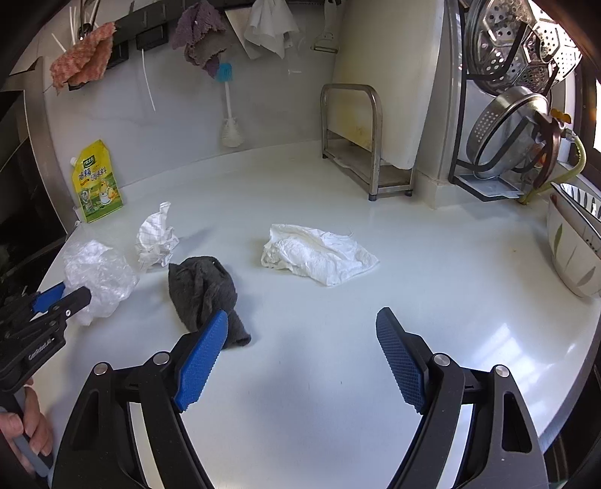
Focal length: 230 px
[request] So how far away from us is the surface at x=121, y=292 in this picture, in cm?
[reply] 15.8
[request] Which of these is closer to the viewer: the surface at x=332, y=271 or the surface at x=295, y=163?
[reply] surface at x=332, y=271
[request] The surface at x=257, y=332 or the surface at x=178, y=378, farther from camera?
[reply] surface at x=257, y=332
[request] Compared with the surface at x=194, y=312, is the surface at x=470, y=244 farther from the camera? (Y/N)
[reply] Y
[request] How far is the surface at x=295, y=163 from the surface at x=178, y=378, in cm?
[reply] 46.7
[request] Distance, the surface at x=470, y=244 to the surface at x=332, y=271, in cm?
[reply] 19.4
